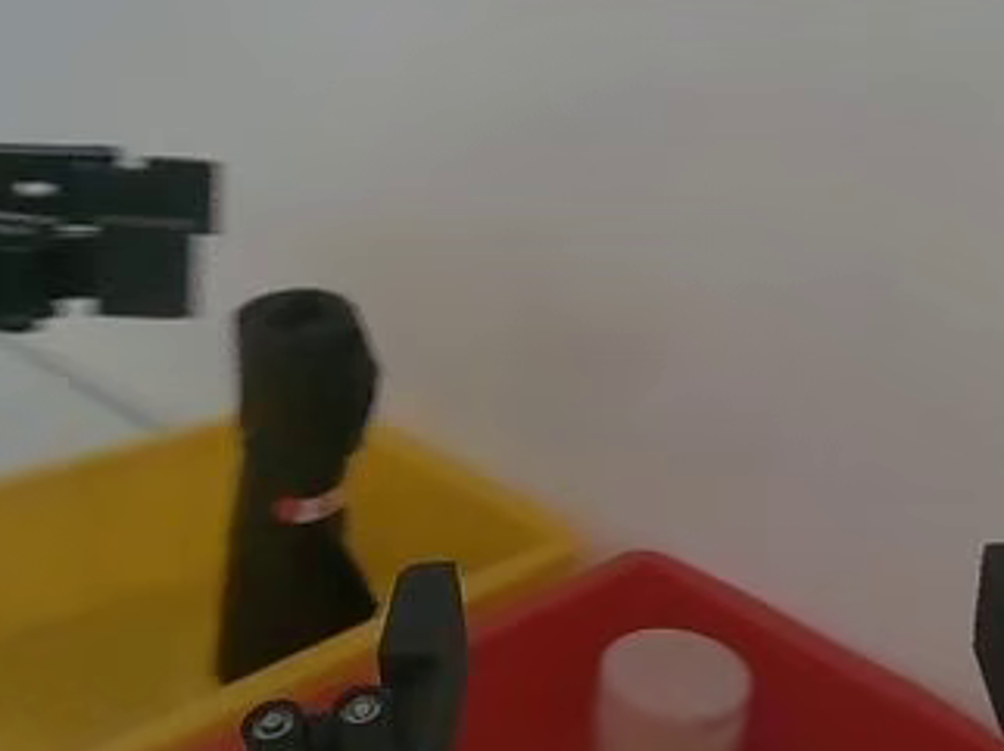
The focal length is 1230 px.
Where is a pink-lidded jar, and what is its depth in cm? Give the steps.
Position in the image: (671, 684)
Opposite edges: (598, 741), (738, 748)
Apparent size = sqrt((738 - 598)^2 + (748 - 741)^2) = 140 px
Physical size: about 4.6 cm
Distance = focal length * physical size / apparent size = 1230 * 4.6 / 140 = 40.4 cm
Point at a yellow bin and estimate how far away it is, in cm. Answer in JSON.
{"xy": [4, 637], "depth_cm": 48.7}
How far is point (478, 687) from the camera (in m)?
0.43
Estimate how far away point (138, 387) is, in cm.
69.0
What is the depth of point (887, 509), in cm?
45.8
